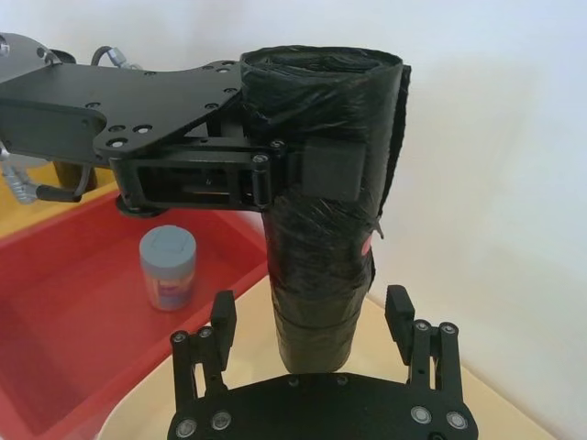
(1) please estimate depth for the spot at [143, 45]
(Unit: cm) A rough figure will do.
Solution: ~39 cm.
(2) please estimate depth for the spot at [514, 111]
(Unit: cm) A rough figure will do.
Solution: ~21 cm.
(3) please estimate depth for the spot at [374, 354]
(Unit: cm) A rough figure will do.
Solution: ~35 cm.
